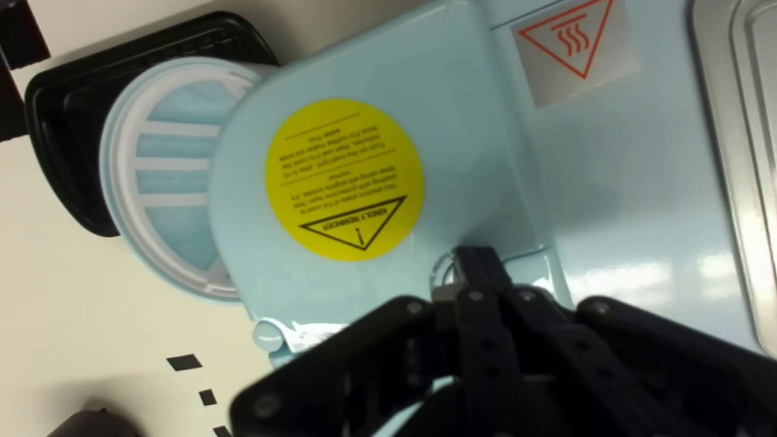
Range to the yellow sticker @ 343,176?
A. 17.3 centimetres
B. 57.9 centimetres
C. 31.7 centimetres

A.

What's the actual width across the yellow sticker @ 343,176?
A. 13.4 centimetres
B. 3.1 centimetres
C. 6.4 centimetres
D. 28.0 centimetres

C.

